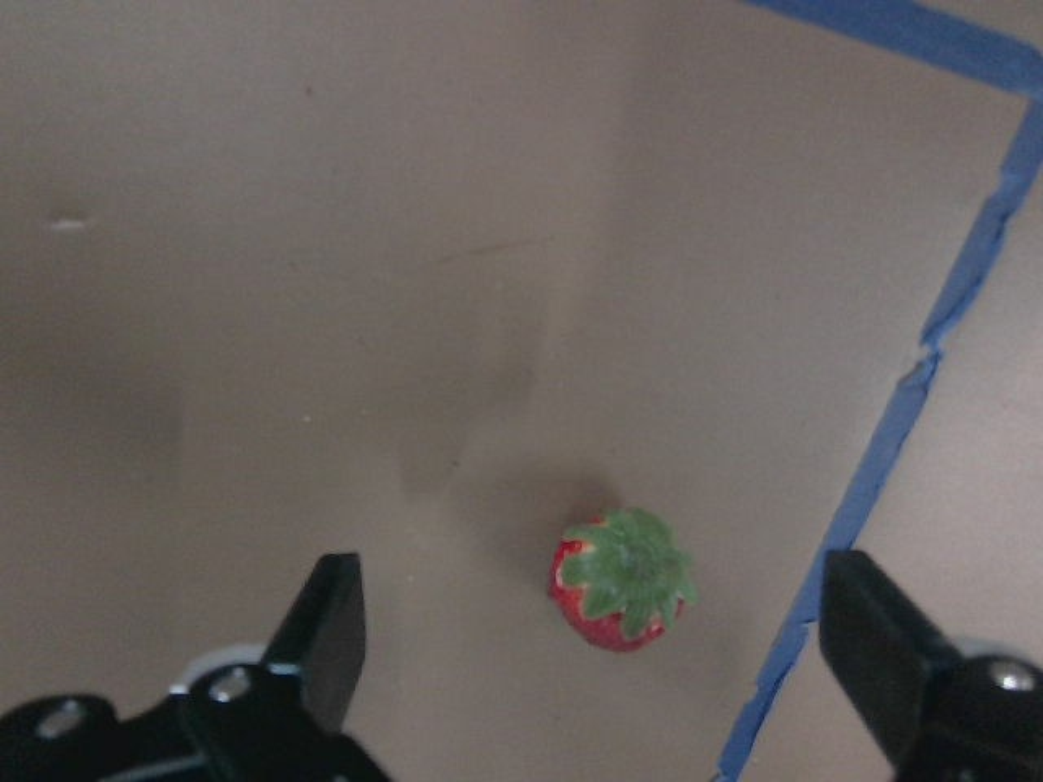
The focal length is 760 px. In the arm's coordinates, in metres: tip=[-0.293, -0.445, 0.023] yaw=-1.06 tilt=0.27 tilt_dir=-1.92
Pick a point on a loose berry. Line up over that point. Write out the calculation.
Loose berry: at (623, 580)
Going straight down, the gripper lands at: (581, 551)
Offset right in the image ≈ 0.008 m
Offset up in the image ≈ -0.006 m
Image right, in the arm's axes = (cos(yaw), sin(yaw)) = (cos(-1.06), sin(-1.06)) = (0.489, -0.872)
Image up, in the arm's axes = (-sin(yaw), cos(yaw)) = (0.872, 0.489)
Move = offset right × image right + offset up × image up = 0.008 × (0.489, -0.872) + (-0.006) × (0.872, 0.489) = (-0.001, -0.010) m
Goal = tip + move = (-0.293, -0.445) + (-0.001, -0.010) = (-0.294, -0.455) m
Distance to move = √((-0.001)² + (-0.010)²) = 0.010 m
Lined up before moving (within 0.02 m)? 0.010 < 0.02, so yes
